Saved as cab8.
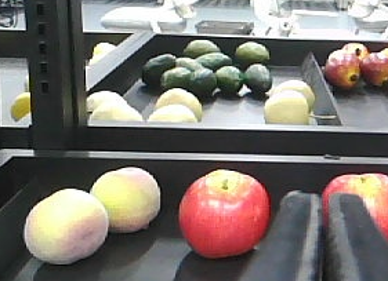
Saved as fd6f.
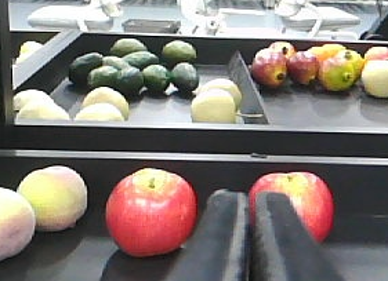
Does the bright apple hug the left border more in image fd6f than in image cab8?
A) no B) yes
B) yes
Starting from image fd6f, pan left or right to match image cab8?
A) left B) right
A) left
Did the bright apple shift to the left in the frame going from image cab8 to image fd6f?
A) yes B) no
A) yes
